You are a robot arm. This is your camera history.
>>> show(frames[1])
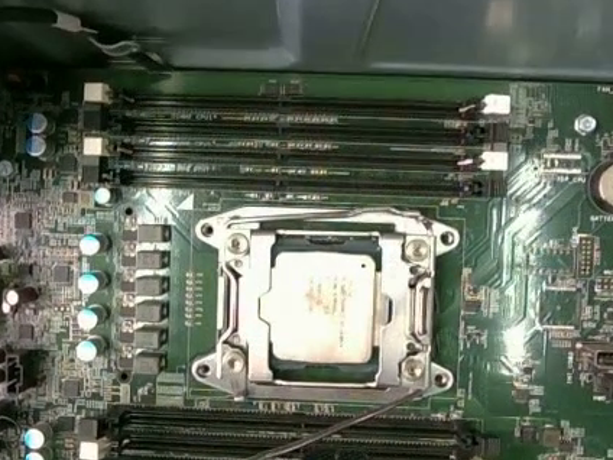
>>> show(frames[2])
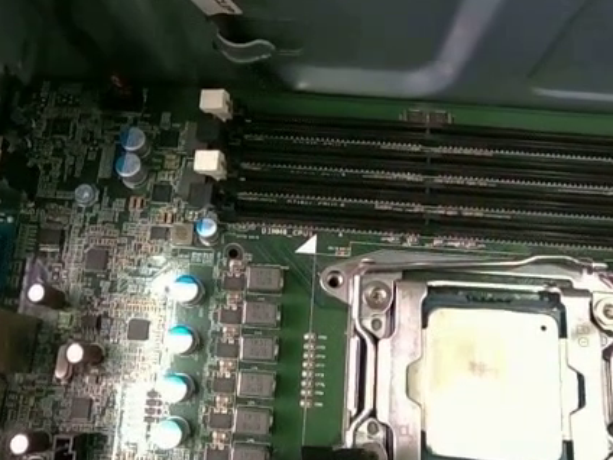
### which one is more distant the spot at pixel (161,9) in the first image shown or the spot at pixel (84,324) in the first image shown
spot at pixel (84,324) in the first image shown

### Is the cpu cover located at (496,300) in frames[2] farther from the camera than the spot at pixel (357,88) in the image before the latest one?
No.

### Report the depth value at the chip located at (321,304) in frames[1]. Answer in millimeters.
219

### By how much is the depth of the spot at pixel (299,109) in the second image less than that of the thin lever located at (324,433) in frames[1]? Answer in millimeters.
30

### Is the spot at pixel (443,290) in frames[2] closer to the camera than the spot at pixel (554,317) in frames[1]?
Yes.

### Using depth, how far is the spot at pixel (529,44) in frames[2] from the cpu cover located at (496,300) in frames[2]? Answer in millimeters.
75

